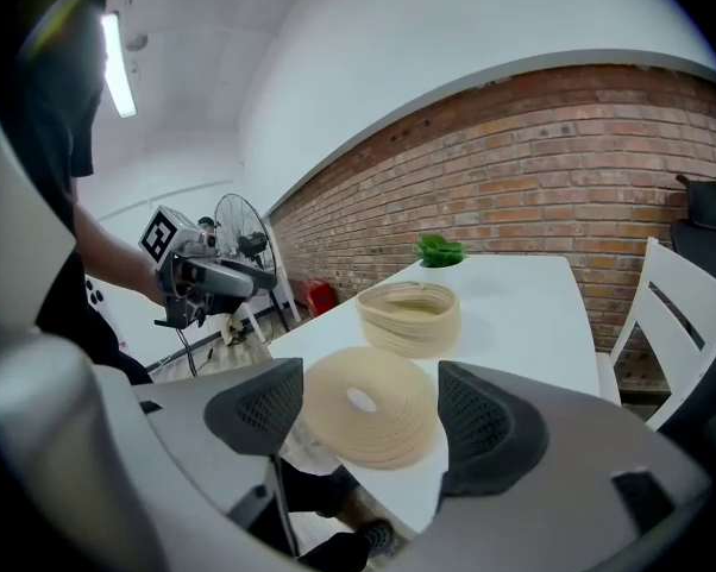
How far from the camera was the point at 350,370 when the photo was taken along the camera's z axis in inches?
11.35

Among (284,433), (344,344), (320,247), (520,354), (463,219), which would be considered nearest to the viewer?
(284,433)

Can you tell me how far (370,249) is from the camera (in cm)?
120.0

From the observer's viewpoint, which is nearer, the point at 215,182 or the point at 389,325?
the point at 389,325

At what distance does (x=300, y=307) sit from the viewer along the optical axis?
2.793 m

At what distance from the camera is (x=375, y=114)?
626 millimetres

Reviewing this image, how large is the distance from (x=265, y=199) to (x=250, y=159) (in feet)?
2.534

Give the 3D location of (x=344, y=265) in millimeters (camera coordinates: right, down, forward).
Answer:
(-117, -171, 1516)

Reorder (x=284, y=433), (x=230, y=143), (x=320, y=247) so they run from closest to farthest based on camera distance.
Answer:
(x=284, y=433) → (x=320, y=247) → (x=230, y=143)

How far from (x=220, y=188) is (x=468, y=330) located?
3.409 metres

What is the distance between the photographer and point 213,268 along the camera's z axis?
0.647ft

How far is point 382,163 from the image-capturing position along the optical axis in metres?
0.865

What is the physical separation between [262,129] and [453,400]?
98.98 inches

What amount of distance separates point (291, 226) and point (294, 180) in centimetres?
75.1

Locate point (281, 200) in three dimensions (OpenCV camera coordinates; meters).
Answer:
(-0.838, -0.917, 1.754)

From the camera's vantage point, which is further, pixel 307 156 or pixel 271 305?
pixel 271 305

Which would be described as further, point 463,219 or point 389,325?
point 463,219

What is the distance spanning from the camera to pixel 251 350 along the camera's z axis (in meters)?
1.944

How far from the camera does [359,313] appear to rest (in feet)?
1.205

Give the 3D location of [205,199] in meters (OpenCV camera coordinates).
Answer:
(-2.337, -1.279, 2.103)

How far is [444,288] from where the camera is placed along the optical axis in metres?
0.317

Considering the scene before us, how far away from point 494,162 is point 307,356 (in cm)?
90.2

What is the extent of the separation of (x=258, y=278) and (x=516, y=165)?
880mm
